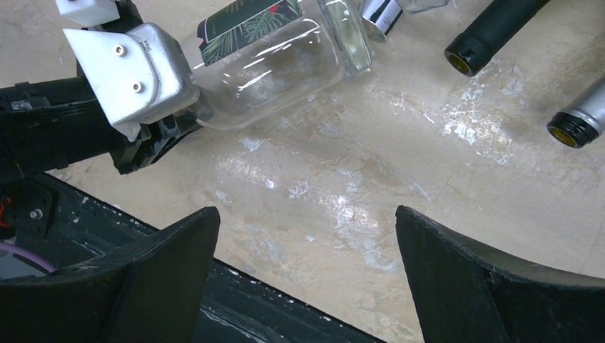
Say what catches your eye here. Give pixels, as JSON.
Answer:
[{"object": "bottle", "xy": [278, 50]}]

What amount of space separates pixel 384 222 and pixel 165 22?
312 mm

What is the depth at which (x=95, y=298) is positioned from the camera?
6.7 cm

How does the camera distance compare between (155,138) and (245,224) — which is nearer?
(155,138)

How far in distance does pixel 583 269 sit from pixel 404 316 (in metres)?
0.165

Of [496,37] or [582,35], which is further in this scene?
[582,35]

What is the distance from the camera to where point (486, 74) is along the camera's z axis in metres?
0.268

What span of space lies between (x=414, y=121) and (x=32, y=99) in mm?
288

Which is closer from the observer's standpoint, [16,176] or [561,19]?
[16,176]

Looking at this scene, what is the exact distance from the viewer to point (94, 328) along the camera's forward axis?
6.8 cm

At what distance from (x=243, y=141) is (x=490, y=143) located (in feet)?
0.781

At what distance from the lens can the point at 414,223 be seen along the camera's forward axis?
0.126 meters

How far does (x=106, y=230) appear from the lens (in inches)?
15.04

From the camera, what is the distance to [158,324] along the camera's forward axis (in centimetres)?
9.4

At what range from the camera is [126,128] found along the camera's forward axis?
0.182 metres

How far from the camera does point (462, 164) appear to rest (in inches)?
11.16

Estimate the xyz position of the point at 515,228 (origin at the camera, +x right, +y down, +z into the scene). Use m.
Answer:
(0.190, 0.048, 0.281)

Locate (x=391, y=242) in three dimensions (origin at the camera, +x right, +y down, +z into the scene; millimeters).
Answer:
(83, 66, 309)
